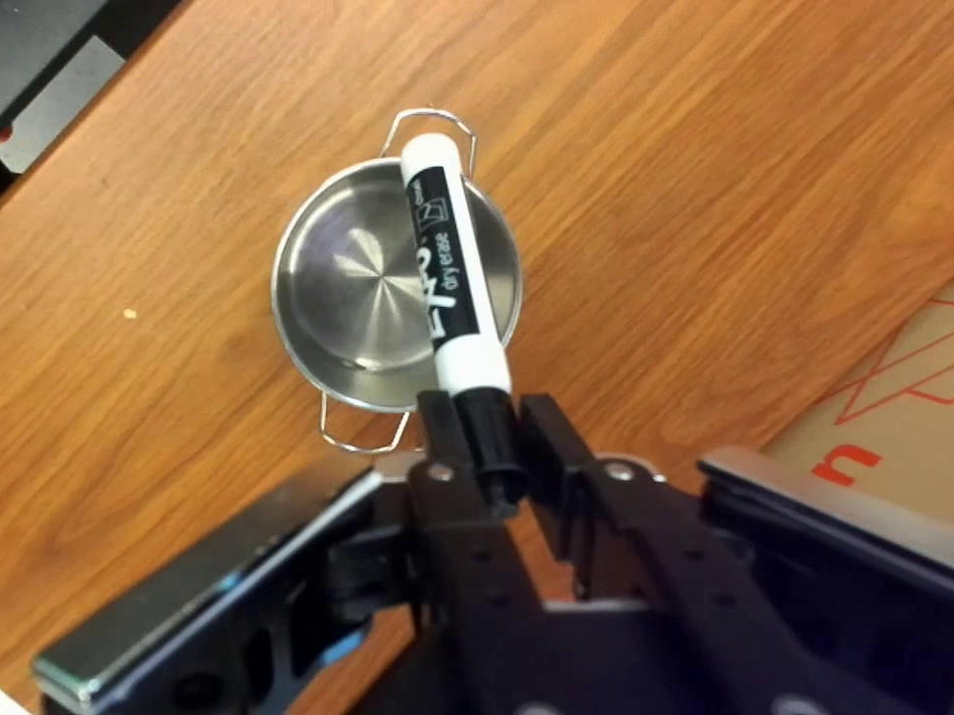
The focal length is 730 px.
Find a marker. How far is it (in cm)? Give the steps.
Position in the image: (473, 373)
Endpoints: (427, 326), (493, 313)
Apparent size = √((493 − 427)² + (326 − 313)²) = 67 px
Physical size ≈ 1.7 cm
Distance = focal length × physical size ÷ apparent size = 730 × 1.7 ÷ 67 = 18.5 cm
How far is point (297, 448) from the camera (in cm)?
35.0
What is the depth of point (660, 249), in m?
0.34
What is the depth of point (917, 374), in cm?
33.0
